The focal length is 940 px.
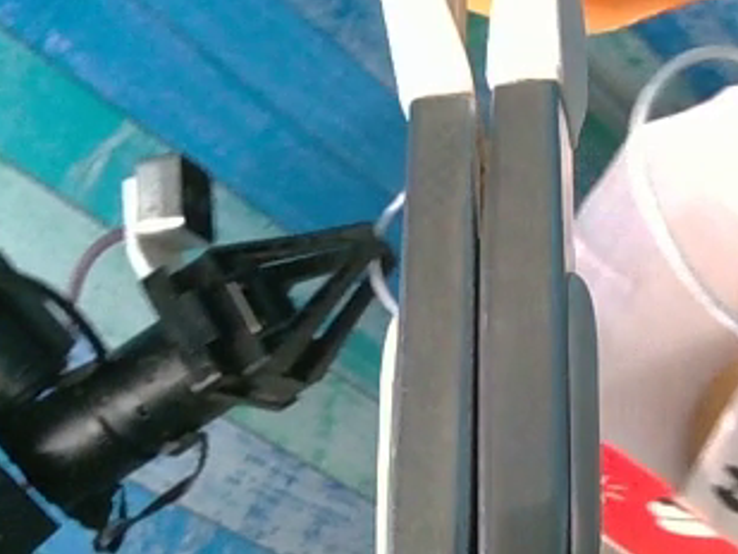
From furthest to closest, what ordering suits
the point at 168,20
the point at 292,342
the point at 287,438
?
the point at 287,438, the point at 168,20, the point at 292,342

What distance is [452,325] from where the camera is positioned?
0.091 m

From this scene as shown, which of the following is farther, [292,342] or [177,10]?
[177,10]

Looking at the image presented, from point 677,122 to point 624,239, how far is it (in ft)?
0.211

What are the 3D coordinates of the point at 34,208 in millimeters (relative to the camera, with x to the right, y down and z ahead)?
(-251, -51, 742)

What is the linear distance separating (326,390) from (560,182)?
0.764m

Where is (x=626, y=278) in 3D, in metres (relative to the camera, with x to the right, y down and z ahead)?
(0.134, 0.001, 0.476)

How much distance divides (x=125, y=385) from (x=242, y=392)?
55mm

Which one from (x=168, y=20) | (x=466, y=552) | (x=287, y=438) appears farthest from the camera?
(x=287, y=438)

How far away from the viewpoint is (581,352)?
0.090 m

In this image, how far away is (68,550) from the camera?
29.98 inches

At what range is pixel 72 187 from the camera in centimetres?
75.3

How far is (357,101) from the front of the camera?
85.1 centimetres

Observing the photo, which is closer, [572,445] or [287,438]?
[572,445]

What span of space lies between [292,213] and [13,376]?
1.335 feet

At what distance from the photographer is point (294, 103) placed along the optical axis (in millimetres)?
826

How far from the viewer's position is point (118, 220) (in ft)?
2.519

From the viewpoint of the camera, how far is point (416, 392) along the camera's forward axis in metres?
0.089

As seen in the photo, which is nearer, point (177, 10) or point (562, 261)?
point (562, 261)

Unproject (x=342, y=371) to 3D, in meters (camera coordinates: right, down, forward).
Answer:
(-0.022, 0.086, 0.854)

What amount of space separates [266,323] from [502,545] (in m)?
0.359

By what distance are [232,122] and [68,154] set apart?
5.25 inches

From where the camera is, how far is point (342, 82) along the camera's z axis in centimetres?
84.3
